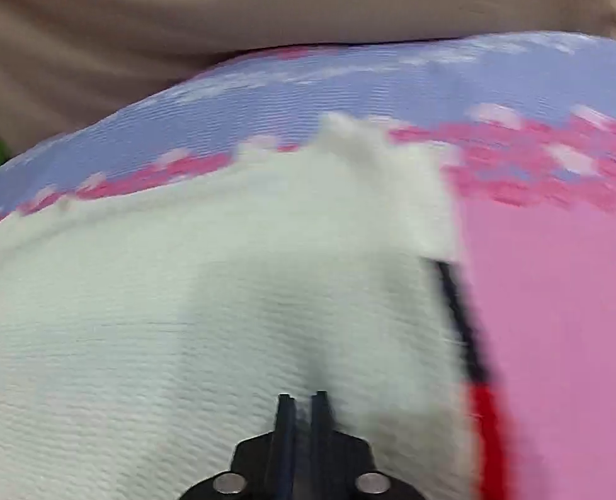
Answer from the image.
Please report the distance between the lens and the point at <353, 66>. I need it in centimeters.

40.4 cm

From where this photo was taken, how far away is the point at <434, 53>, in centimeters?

37.2 cm

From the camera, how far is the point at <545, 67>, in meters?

0.303 m

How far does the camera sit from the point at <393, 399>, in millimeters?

111 mm

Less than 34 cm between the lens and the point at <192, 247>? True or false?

true

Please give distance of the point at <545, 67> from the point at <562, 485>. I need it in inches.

14.5 in

